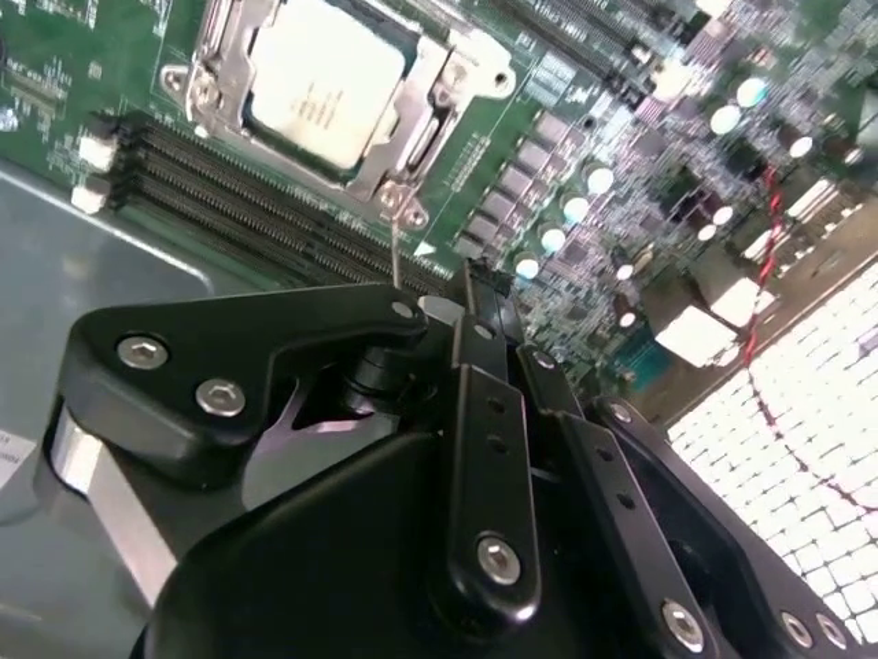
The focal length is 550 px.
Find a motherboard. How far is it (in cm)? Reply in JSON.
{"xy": [593, 150], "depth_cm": 18.1}
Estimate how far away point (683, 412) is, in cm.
19.8
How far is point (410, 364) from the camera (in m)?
0.11
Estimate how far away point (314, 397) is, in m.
0.11
